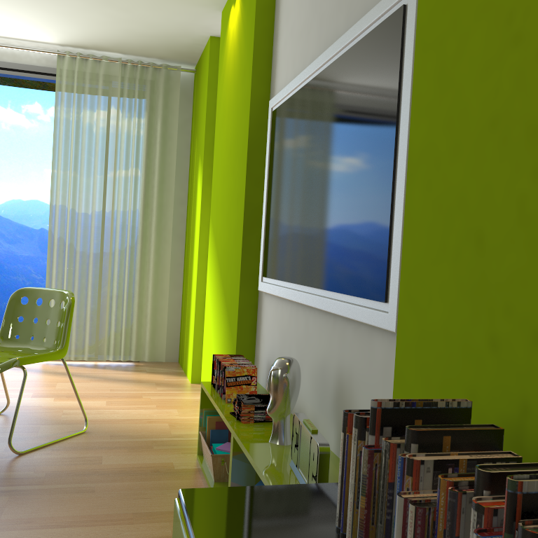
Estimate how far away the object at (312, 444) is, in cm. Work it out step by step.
Endpoints: (302, 414), (299, 483)
Real size ≈ 19.8 cm
Size in pixels = √((302 − 299)² + (483 − 414)²) = 69 px
Focal length ≈ 620 px
Distance = focal length × real size / size in pixels = 620 × 19.8 / 69 = 177.9 cm
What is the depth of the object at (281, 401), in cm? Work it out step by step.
Endpoints: (285, 356), (279, 445)
Real size ≈ 30.6 cm
Size in pixels = √((285 − 279)² + (445 − 356)²) = 89 px
Distance = focal length × real size / size in pixels = 620 × 30.6 / 89 = 213.2 cm
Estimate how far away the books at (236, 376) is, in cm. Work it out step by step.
Endpoints: (231, 354), (231, 403)
Real size ≈ 22.3 cm
Size in pixels = 403 − 354 = 49 px
Distance = focal length × real size / size in pixels = 620 × 22.3 / 49 = 282.2 cm
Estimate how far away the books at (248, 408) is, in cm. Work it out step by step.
Endpoints: (230, 413), (267, 413)
Real size ≈ 14.5 cm
Size in pixels = 267 − 230 = 37 px
Distance = focal length × real size / size in pixels = 620 × 14.5 / 37 = 243.0 cm
